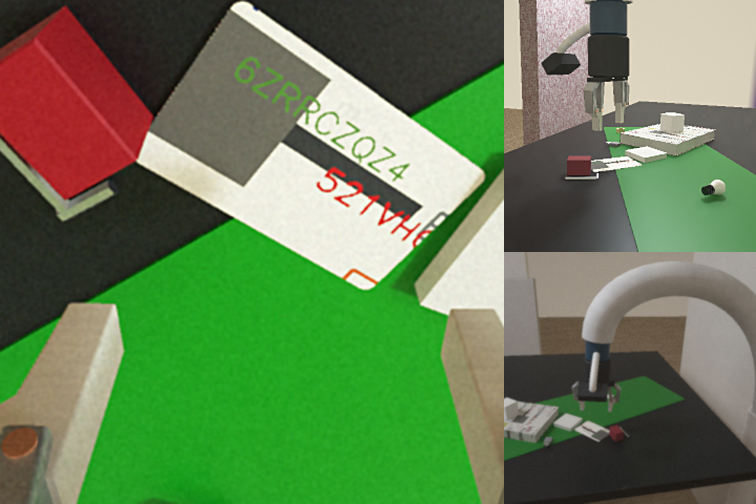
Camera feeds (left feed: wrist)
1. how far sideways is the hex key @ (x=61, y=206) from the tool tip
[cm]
6.4 cm to the left
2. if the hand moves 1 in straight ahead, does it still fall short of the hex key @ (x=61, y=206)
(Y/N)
Y
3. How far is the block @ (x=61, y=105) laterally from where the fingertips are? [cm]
4.9 cm to the left
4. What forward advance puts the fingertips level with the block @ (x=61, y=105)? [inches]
1.7 in
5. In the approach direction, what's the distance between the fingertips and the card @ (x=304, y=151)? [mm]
66 mm
